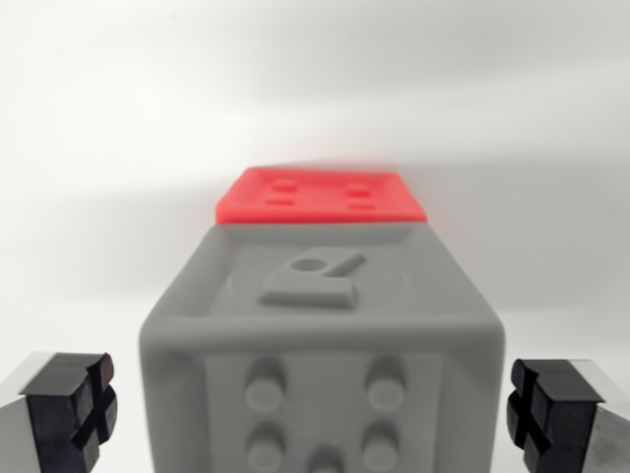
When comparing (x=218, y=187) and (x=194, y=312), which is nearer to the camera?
(x=194, y=312)

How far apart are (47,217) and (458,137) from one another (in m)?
0.15

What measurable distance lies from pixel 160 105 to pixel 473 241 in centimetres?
11.9

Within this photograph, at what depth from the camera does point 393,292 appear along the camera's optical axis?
3.60 inches

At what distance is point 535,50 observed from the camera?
0.16m

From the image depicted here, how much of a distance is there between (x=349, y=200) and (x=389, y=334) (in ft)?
0.24

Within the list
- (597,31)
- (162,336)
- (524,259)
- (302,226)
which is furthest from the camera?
(524,259)

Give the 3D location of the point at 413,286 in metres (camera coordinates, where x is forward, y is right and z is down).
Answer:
(0.094, 0.017, 0.009)

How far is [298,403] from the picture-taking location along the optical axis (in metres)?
0.08

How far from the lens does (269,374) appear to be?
0.261 feet

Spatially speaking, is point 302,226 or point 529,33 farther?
point 529,33

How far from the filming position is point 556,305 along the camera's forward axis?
18.9cm

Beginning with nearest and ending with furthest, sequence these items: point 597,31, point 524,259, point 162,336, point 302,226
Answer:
point 162,336
point 302,226
point 597,31
point 524,259

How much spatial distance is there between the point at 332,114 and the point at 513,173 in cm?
6.6

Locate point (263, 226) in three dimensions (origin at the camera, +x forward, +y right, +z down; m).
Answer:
(0.124, -0.015, -0.003)

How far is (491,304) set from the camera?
0.616ft

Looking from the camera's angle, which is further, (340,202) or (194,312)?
(340,202)

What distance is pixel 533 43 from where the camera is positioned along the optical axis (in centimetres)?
16.3

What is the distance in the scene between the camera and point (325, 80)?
6.54 inches

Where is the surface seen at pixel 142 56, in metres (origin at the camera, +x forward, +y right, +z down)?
(0.164, -0.059, -0.059)

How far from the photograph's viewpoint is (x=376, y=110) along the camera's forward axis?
16.9cm

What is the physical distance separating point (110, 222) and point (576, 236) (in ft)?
0.55
